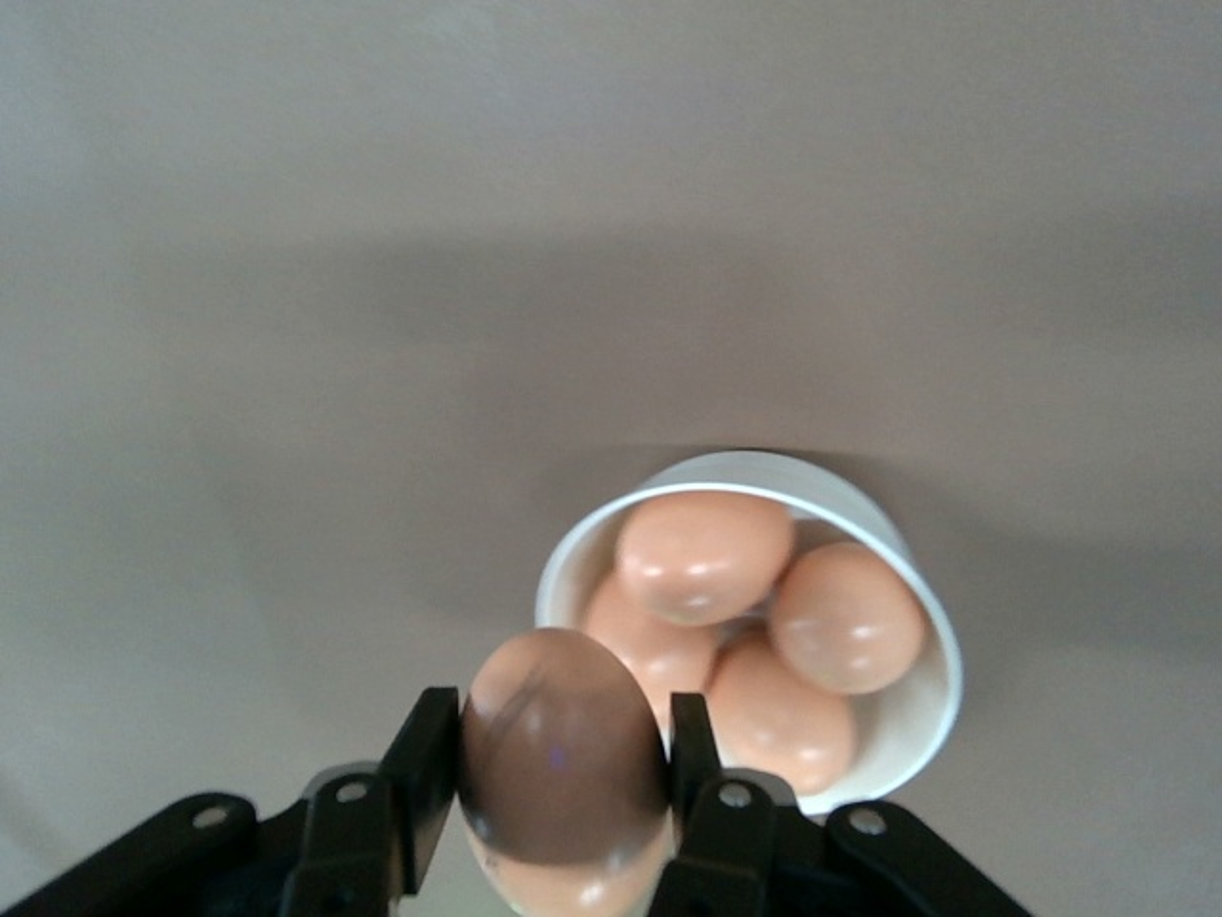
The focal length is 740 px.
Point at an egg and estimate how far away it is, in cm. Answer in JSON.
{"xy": [701, 554], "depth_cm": 20.1}
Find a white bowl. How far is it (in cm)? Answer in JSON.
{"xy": [905, 721], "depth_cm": 21.6}
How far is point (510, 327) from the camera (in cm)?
24.1
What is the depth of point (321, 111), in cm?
22.8
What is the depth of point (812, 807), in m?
0.219
